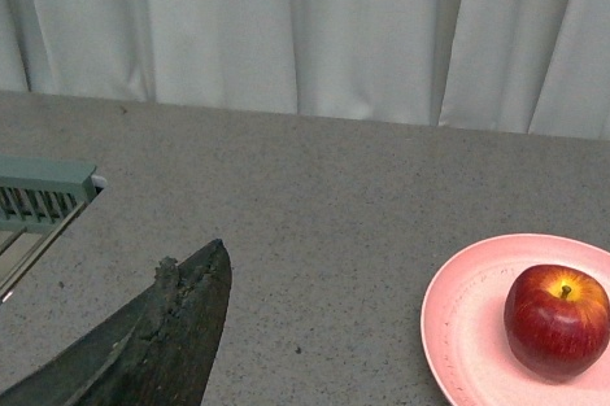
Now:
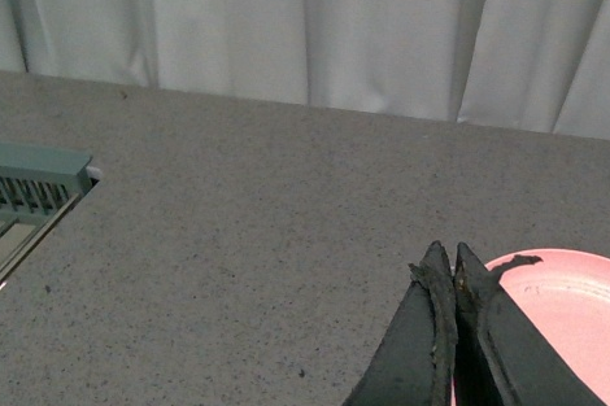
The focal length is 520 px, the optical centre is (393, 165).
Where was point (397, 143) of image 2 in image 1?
[382, 146]
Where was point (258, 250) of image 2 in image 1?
[255, 245]
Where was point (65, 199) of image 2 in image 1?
[71, 207]
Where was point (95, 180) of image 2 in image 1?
[99, 188]
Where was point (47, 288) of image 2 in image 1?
[61, 284]
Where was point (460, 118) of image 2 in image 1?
[440, 122]
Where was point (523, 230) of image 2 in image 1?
[500, 220]
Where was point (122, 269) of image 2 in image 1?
[130, 265]
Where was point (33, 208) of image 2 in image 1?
[40, 217]
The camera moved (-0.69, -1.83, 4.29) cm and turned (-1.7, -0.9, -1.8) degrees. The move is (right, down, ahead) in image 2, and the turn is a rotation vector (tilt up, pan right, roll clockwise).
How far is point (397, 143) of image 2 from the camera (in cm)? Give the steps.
Match in image 1: (382, 146)
Lens distortion: small
With the camera's turn undone = (382, 146) rotated by (1.7, 0.9, 1.8) degrees = (391, 130)
Parallax in y = 130 − 143 = -13 px
Pixels from centre = 130 − 165 = -35 px
Depth = (focal length × move down − pixels from centre × move ahead) ÷ parallax = (520 × (-1.83) − (-35) × 4.29) ÷ (-13) = (-951.6 − (-150.15)) ÷ (-13) = -801.45 ÷ (-13) = 61.7 cm
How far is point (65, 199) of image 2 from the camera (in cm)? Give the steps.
Match in image 1: (71, 207)
Lens distortion: small
With the camera's turn undone = (71, 207) rotated by (1.7, 0.9, 1.8) degrees = (82, 181)
Parallax in y = 181 − 199 = -18 px
Pixels from centre = 181 − 165 = 16 px
Depth = (focal length × move down − pixels from centre × move ahead) ÷ parallax = (520 × (-1.83) − 16 × 4.29) ÷ (-18) = (-951.6 − 68.64) ÷ (-18) = -1020.24 ÷ (-18) = 56.7 cm
